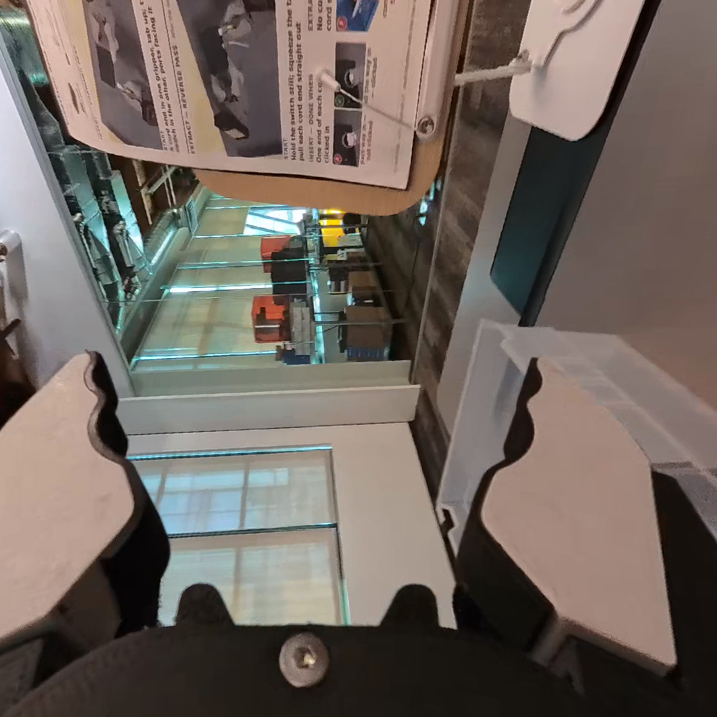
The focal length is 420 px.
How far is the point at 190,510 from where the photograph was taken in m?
3.009

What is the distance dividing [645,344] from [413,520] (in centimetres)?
296.5

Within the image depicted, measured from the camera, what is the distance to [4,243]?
2.329 meters

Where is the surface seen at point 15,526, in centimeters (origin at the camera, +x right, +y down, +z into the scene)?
(-5.7, 2.8, 6.4)

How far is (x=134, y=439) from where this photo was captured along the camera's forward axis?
133.95 inches

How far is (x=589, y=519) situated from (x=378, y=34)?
13.34 inches

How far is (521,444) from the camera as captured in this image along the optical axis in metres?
0.093

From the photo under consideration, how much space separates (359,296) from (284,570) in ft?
8.579

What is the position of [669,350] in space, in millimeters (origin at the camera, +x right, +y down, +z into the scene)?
(198, -3, 293)

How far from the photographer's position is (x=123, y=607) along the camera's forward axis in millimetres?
63

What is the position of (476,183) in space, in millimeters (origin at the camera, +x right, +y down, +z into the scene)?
(609, -921, 2336)

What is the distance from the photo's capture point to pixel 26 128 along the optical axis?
84.68 inches

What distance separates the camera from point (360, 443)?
355.0 centimetres

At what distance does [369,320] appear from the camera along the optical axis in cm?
376.9

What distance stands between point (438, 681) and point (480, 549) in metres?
0.025

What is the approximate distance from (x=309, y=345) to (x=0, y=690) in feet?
12.293

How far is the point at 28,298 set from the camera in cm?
270.4
